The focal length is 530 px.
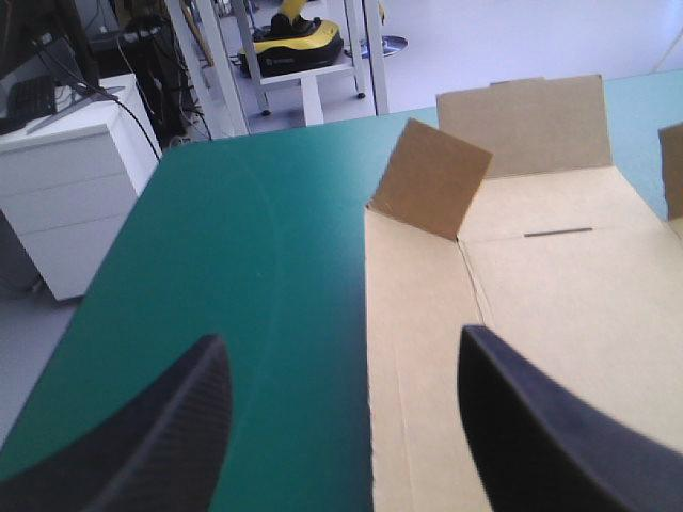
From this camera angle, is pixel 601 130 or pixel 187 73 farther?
pixel 187 73

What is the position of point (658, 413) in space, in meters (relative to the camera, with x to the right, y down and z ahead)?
(0.202, 0.116, 0.335)

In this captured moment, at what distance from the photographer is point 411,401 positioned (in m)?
0.369

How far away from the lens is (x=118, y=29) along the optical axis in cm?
236.9

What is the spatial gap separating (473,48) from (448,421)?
350.8cm

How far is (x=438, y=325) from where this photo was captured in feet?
1.387

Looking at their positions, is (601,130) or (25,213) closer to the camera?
(601,130)

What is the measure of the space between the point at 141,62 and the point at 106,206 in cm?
79.9

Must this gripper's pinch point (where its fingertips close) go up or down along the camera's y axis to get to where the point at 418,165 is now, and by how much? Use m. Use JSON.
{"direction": "up", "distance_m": 0.089}

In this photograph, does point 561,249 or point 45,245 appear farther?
point 45,245

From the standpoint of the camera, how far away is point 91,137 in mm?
1526

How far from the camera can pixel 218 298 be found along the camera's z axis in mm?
493

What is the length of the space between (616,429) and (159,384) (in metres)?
0.074

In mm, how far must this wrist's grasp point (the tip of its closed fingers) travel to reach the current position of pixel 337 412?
271

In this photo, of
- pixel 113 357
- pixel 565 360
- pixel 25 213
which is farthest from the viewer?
pixel 25 213

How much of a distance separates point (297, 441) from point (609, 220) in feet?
1.138

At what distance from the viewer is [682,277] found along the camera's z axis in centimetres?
42.4

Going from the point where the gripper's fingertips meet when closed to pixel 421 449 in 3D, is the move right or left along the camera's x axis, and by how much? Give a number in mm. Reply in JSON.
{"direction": "right", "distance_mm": 52}

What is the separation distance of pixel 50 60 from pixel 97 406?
1.771 m

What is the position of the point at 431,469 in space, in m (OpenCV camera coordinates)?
(0.058, 0.148, 0.328)

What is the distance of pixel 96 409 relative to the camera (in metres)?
0.412

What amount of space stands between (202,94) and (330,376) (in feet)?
7.228

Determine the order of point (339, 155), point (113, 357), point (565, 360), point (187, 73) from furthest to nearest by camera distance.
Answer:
point (187, 73) → point (339, 155) → point (113, 357) → point (565, 360)

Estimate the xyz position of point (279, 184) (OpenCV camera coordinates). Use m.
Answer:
(-0.072, -0.057, 0.651)

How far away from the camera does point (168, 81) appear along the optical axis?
2290mm

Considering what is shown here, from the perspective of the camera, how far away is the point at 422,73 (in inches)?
129.62

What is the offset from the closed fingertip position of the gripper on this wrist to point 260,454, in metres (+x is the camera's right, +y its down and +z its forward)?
(-0.053, 0.120, 0.237)
